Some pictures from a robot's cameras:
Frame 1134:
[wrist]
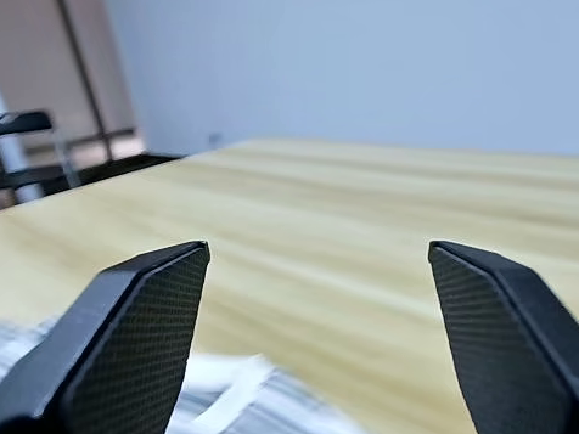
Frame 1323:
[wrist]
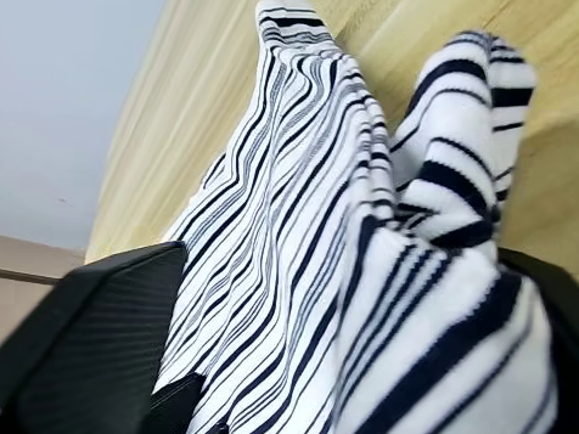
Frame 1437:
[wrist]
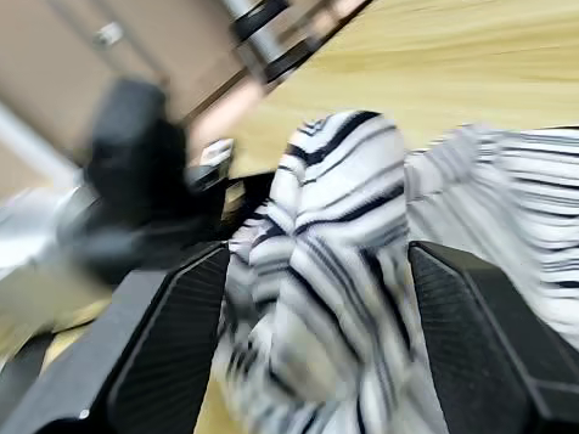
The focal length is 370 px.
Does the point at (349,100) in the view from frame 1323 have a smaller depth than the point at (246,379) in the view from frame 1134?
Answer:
Yes
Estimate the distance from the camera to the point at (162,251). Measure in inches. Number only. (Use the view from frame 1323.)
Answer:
3.6
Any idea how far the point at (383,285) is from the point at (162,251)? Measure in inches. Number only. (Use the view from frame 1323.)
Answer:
2.2
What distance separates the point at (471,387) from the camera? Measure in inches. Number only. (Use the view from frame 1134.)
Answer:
3.0
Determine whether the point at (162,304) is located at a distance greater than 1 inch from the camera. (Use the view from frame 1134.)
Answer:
Yes
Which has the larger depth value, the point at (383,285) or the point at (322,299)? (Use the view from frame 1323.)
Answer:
point at (322,299)
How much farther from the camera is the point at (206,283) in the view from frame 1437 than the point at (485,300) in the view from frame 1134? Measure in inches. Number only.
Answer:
0.9
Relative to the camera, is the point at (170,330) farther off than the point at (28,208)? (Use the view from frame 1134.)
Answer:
No
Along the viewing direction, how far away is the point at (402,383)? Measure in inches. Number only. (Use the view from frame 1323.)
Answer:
2.1
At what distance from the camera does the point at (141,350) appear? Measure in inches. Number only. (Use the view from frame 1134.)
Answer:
2.8
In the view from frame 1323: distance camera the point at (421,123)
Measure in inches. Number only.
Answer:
3.1
